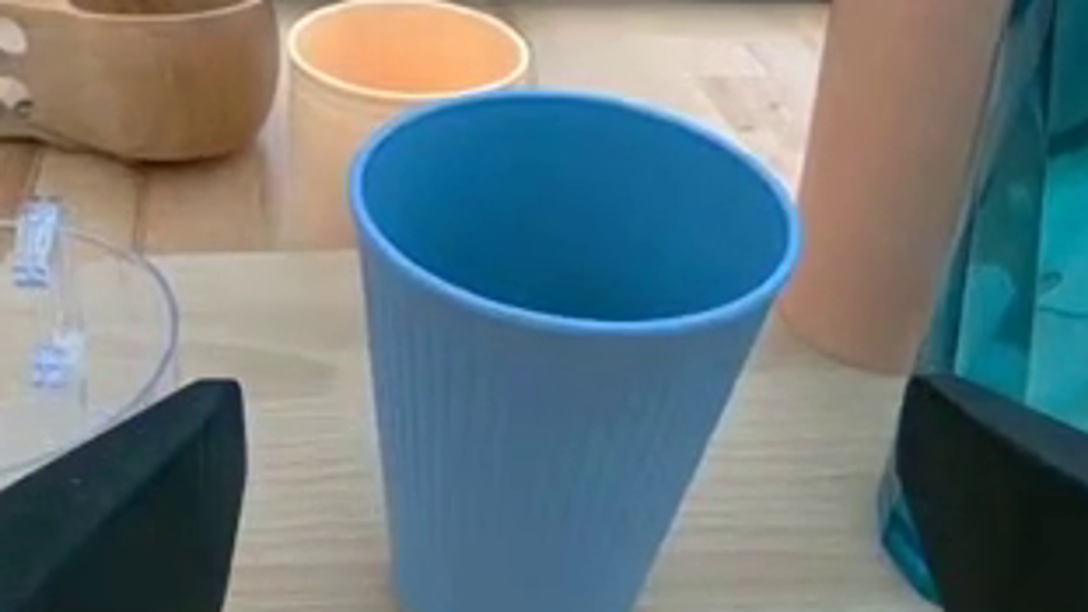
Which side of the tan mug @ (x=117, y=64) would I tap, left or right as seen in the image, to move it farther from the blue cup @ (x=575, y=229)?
right

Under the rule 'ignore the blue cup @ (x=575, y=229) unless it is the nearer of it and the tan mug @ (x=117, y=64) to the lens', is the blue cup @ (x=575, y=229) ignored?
no

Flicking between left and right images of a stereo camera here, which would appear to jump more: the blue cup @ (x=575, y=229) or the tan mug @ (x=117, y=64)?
the blue cup

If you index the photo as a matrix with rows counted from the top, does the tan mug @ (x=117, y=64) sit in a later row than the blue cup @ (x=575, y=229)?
no

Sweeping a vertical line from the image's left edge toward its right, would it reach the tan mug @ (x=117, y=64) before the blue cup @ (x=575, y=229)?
yes

